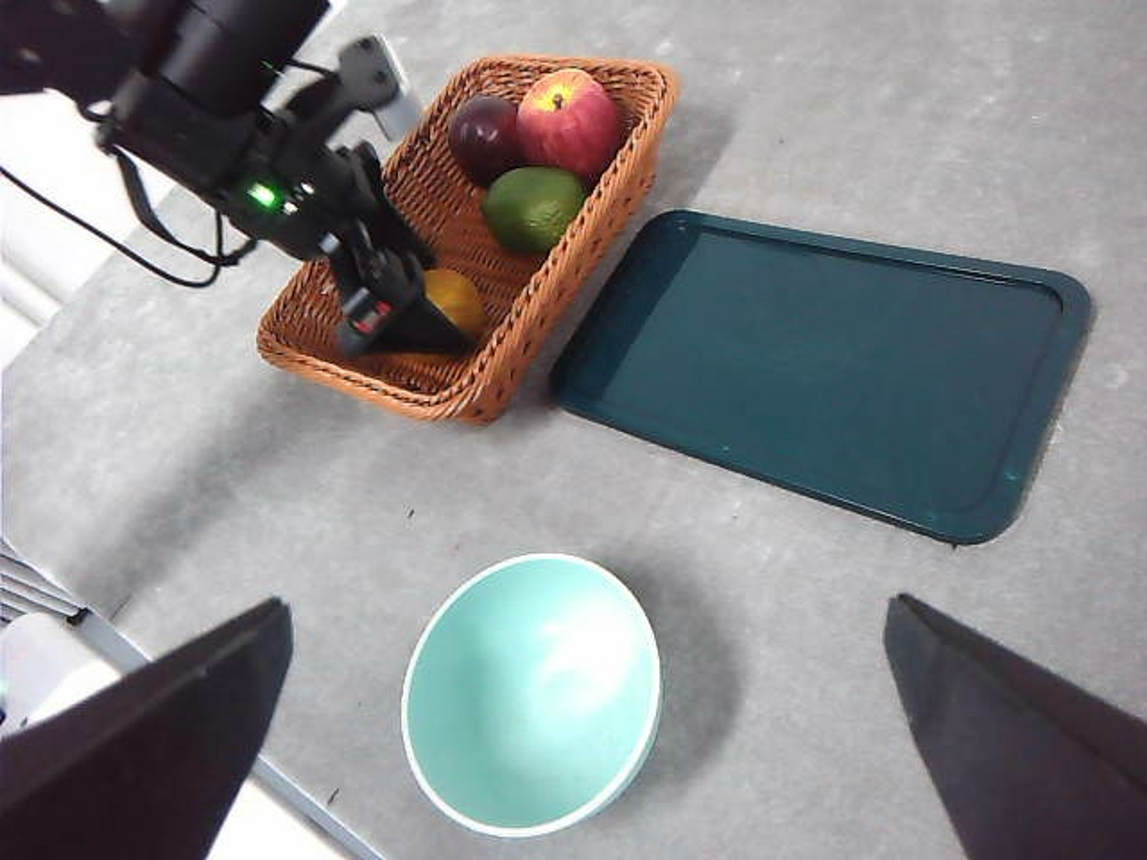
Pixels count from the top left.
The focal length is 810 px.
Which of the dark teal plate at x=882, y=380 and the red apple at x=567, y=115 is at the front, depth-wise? The dark teal plate
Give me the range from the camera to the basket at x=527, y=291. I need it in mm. Around 469 millimetres
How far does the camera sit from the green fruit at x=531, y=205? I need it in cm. Around 51.3 centimetres
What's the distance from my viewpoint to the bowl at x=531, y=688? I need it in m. Around 0.406 metres
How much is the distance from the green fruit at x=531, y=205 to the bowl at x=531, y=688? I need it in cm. Around 29.3 centimetres
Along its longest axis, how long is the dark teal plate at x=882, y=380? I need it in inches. Around 10.5 inches
